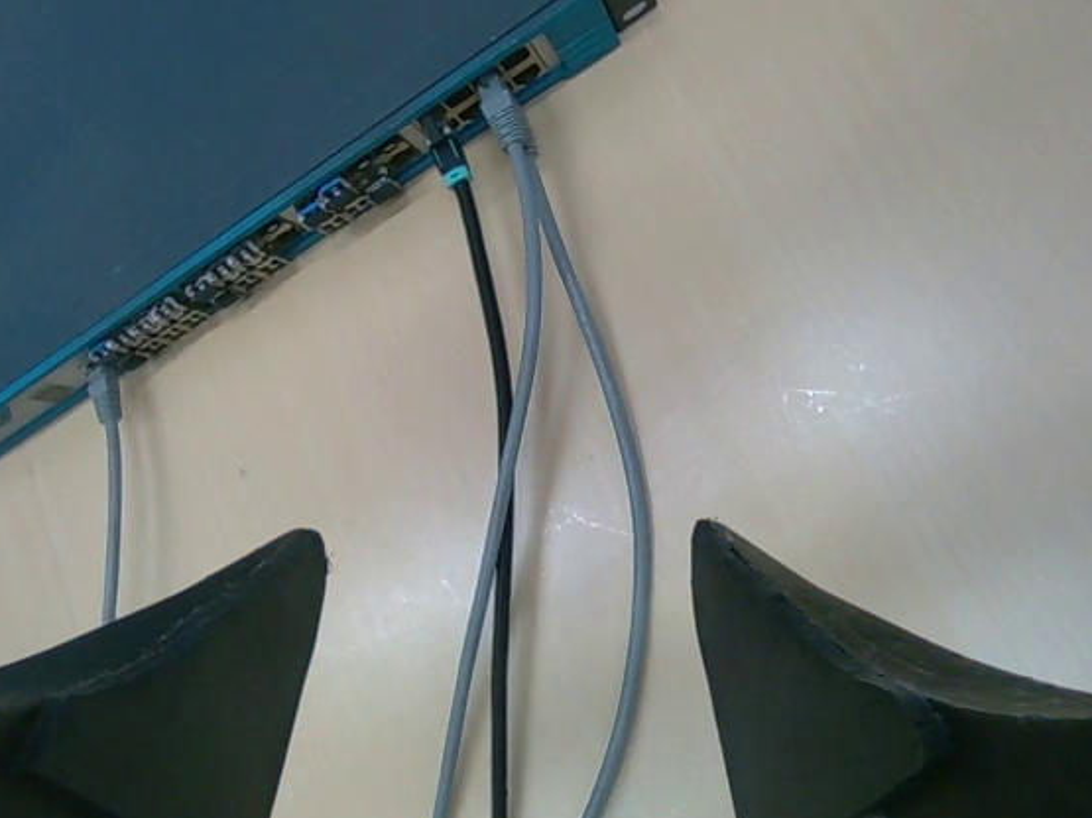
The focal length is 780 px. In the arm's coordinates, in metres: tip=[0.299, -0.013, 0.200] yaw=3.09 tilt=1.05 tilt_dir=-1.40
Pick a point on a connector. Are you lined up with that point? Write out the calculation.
Connector: pixel (500, 109)
Going straight down, the gripper lands at: (683, 545)
Error right in the picture ~ -0.061 m
Error up in the picture ~ 0.179 m
Picture right, in the arm's axes = (cos(yaw), sin(yaw)) = (cos(3.09), sin(3.09)) = (-0.999, 0.052)
Picture up, in the arm's axes = (-sin(yaw), cos(yaw)) = (-0.052, -0.999)
Move = error right * picture right + error up * picture up = -0.061 * (-0.999, 0.052) + 0.179 * (-0.052, -0.999) = (0.052, -0.182) m
Goal = tip + move = (0.299, -0.013) + (0.052, -0.182) = (0.351, -0.195) m
Distance to move = sqrt(0.052**2 + (-0.182)**2) = 0.189 m
Lined up (within 0.02 m)? 0.189 >= 0.02, so no
